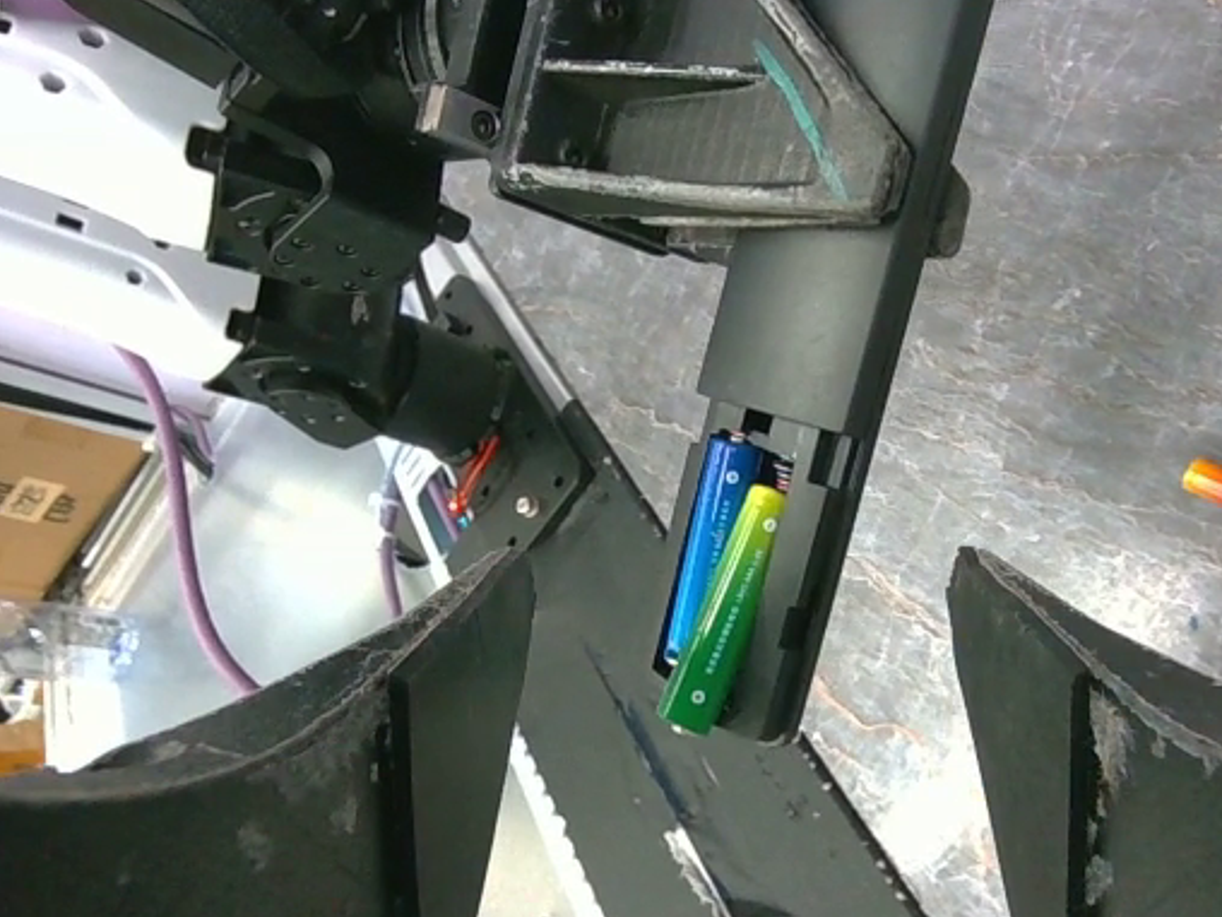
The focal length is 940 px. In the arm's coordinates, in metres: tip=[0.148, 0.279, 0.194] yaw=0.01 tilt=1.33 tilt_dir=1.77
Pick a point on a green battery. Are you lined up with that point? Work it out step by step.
Green battery: at (698, 684)
Where the gripper would land if lowered straight down: (778, 585)
Error right in the image ≈ -0.014 m
Error up in the image ≈ -0.016 m
Image right, in the arm's axes = (cos(yaw), sin(yaw)) = (cos(0.01), sin(0.01)) = (1.000, 0.010)
Image up, in the arm's axes = (-sin(yaw), cos(yaw)) = (-0.010, 1.000)
Move = error right × image right + error up × image up = -0.014 × (1.000, 0.010) + (-0.016) × (-0.010, 1.000) = (-0.014, -0.016) m
Target = tip + move = (0.148, 0.279) + (-0.014, -0.016) = (0.134, 0.263) m
Length of the move = √((-0.014)² + (-0.016)²) = 0.021 m
Lined up (within 0.02 m)? 0.021 ≥ 0.02, so no
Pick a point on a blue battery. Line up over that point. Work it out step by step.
Blue battery: at (732, 468)
Where the gripper would land if lowered straight down: (778, 585)
Error right in the image ≈ -0.007 m
Error up in the image ≈ 0.021 m
Image right, in the arm's axes = (cos(yaw), sin(yaw)) = (cos(0.01), sin(0.01)) = (1.000, 0.010)
Image up, in the arm's axes = (-sin(yaw), cos(yaw)) = (-0.010, 1.000)
Move = error right × image right + error up × image up = -0.007 × (1.000, 0.010) + 0.021 × (-0.010, 1.000) = (-0.007, 0.021) m
Target = tip + move = (0.148, 0.279) + (-0.007, 0.021) = (0.141, 0.300) m
Length of the move = √((-0.007)² + 0.021²) = 0.022 m
Lined up before moving (within 0.02 m)? 0.022 ≥ 0.02, so no
